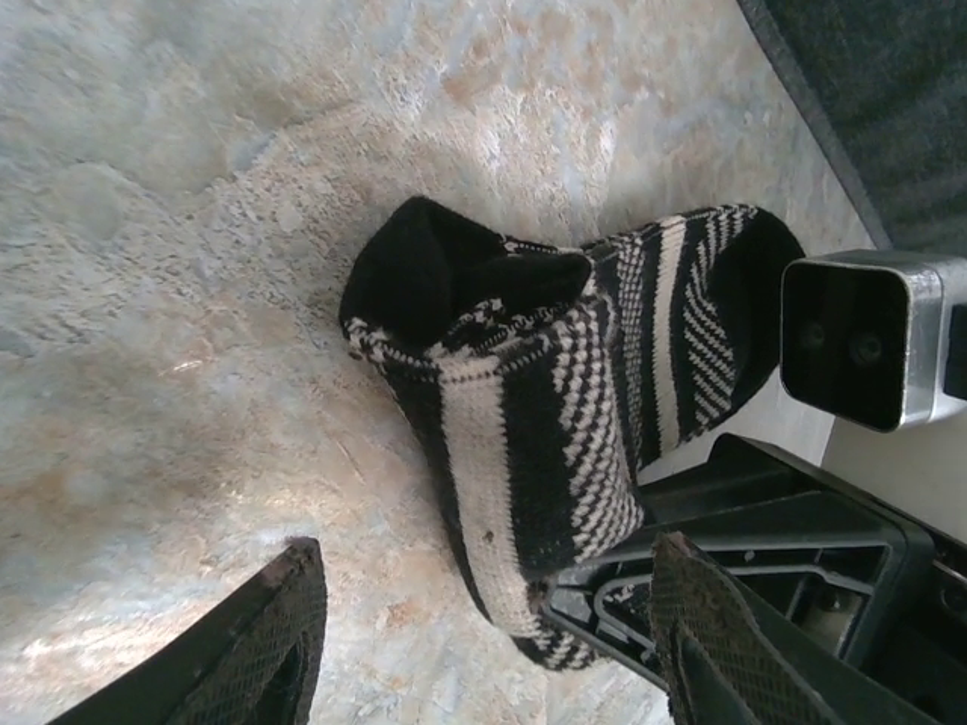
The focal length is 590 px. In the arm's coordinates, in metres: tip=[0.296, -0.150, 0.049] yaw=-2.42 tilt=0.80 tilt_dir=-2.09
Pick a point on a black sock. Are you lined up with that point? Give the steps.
Black sock: pixel (532, 396)
Going straight down, the gripper lands at: (348, 487)
Error right in the picture: about 0.010 m
Error up in the picture: about 0.026 m
Picture right, in the arm's axes = (cos(yaw), sin(yaw)) = (cos(-2.42), sin(-2.42)) = (-0.751, -0.661)
Picture up, in the arm's axes = (-sin(yaw), cos(yaw)) = (0.661, -0.751)
Move = error right * picture right + error up * picture up = 0.010 * (-0.751, -0.661) + 0.026 * (0.661, -0.751) = (0.010, -0.026) m
New position = tip + move = (0.296, -0.150) + (0.010, -0.026) = (0.306, -0.176) m
Length of the move = sqrt(0.010^2 + (-0.026)^2) = 0.028 m
Lined up (within 0.02 m)? 0.028 >= 0.02, so no
